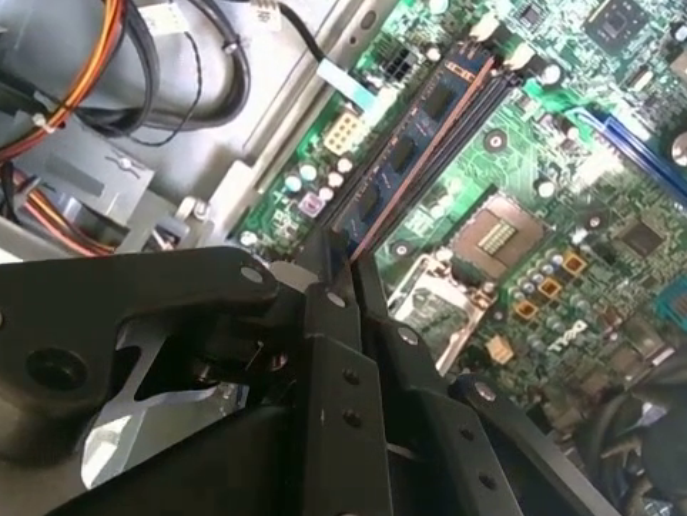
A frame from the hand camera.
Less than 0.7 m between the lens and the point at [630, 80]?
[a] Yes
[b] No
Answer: [a]
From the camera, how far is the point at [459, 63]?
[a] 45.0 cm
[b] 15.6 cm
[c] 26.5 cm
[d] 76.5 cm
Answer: [c]
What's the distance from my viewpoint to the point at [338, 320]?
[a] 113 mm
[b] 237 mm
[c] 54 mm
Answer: [a]
